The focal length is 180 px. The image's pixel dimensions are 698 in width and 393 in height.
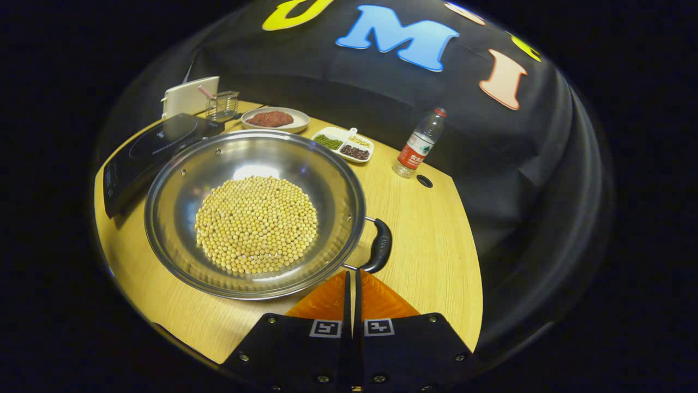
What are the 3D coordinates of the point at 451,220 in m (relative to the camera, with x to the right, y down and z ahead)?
(0.244, 0.054, 0.376)

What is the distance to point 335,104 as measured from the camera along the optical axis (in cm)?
52.1

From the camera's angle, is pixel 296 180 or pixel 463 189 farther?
pixel 463 189

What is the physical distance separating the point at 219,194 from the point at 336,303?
0.745ft

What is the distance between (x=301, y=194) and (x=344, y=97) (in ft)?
1.492

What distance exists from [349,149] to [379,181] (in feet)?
0.420

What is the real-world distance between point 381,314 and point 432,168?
0.602 m

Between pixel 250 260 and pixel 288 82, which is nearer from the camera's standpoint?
pixel 250 260

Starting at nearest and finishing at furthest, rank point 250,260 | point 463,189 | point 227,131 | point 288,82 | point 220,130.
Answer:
point 250,260, point 220,130, point 227,131, point 288,82, point 463,189

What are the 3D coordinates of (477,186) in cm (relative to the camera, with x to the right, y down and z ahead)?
(49.7, -6.1, 55.7)

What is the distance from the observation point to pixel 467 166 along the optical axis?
1.758ft

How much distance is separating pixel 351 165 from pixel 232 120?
0.413 m

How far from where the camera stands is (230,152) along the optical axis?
0.731 ft

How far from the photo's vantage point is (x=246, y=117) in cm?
41.3

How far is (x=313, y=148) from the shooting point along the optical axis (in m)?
0.255

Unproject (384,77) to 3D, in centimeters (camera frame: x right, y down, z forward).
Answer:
(10.8, -43.7, 41.7)

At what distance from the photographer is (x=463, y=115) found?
0.425 m

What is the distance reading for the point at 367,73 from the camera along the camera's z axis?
1.376ft

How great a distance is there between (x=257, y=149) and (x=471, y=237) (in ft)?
1.640

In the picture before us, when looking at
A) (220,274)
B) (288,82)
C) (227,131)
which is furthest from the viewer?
(288,82)

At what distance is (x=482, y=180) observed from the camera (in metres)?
0.538

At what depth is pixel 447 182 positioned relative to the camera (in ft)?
1.759

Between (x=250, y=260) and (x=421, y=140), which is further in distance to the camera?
(x=421, y=140)
